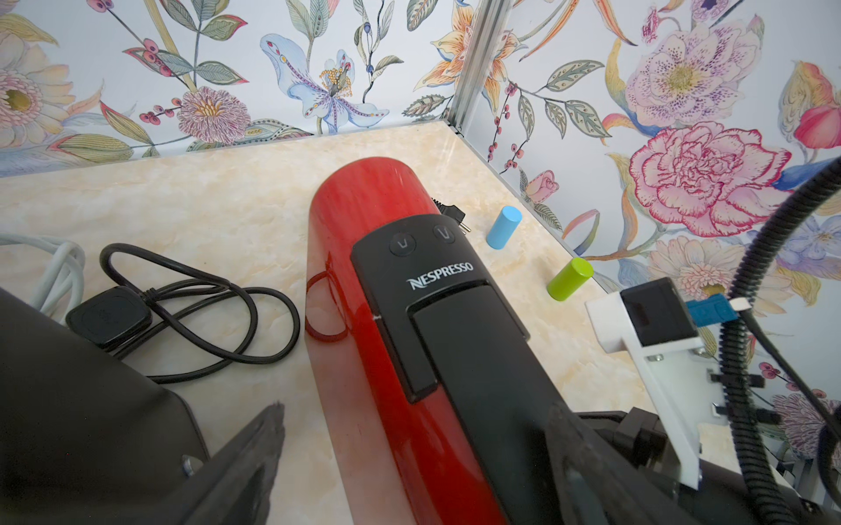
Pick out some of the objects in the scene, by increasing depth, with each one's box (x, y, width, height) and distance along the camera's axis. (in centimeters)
1. black power plug: [66, 286, 86, 64], 24.0 cm
2. black cable: [99, 243, 201, 141], 29.4 cm
3. green cylinder: [547, 258, 47, 43], 37.2 cm
4. blue cylinder: [486, 206, 36, 43], 39.9 cm

